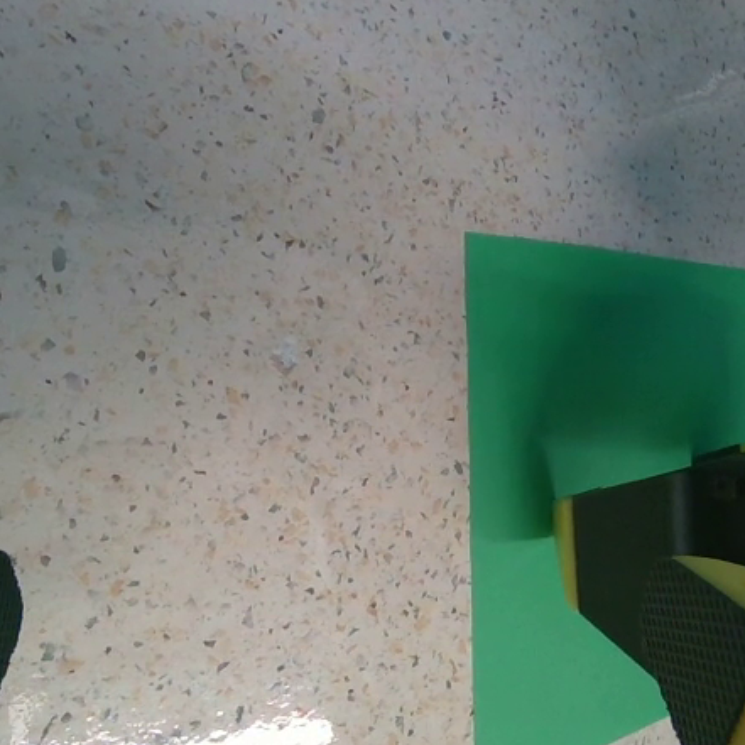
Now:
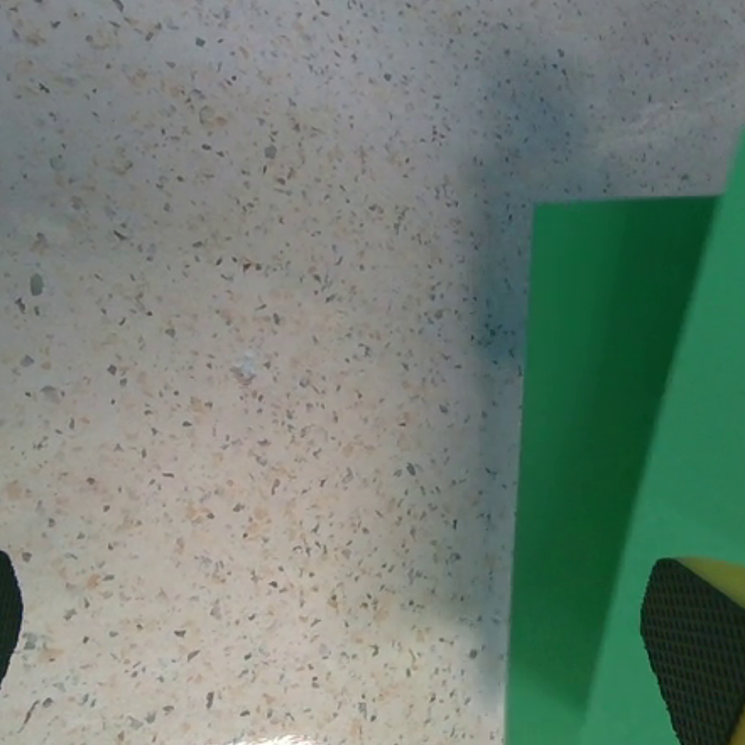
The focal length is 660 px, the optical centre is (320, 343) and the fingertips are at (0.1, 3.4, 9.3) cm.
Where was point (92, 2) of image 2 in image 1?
out of view
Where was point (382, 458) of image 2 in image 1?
[429, 455]
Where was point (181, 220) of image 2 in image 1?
[219, 190]
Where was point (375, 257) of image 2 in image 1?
[428, 236]
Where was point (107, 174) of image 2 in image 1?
[139, 137]
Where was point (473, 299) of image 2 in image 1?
[530, 284]
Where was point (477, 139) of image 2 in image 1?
[540, 107]
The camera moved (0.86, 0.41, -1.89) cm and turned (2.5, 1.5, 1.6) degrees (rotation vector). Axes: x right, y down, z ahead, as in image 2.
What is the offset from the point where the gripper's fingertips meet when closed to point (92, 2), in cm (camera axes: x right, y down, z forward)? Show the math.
Match in image 1: out of view, so can't triangulate
Estimated depth ≈ 18.5 cm
Right of the camera ≈ -6.5 cm
Down from the camera ≈ -9.7 cm
Offset = (right, down, depth) − fingertips = (-6.5, -9.7, 18.5) − (0.1, 3.4, 9.3) = (-6.6, -13.1, 9.2) cm
Would closing now pinch that exact spot? no
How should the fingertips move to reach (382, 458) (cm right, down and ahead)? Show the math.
Match in image 1: (429, 455)
Lens distortion: small
Corrected for the turn = (429, 455) rotated by (-2.5, -1.5, -1.6) degrees = (416, 481)
Disparity in x = 416 − 382 = 34 px
Pixels from centre = 416 − 320 = 96 px
Depth = (focal length × move right − pixels from centre × move ahead) / disparity = (660 × 0.86 − 96 × (-1.89)) / 34 = (567.6 − (-181.44)) / 34 = 749.04 / 34 = 22.0 cm
Right of the camera = (x − centre x) × depth / focal length = (382 − 320) × 22.0 / 660 = 2.1 cm
Down from the camera = (y − centre y) × depth / focal length = (458 − 343) × 22.0 / 660 = 3.8 cm
Offset = (right, down, depth) − fingertips = (2.1, 3.8, 22.0) − (0.1, 3.4, 9.3) = (2.0, 0.4, 12.7) cm
Would closing now pinch that exact spot? no
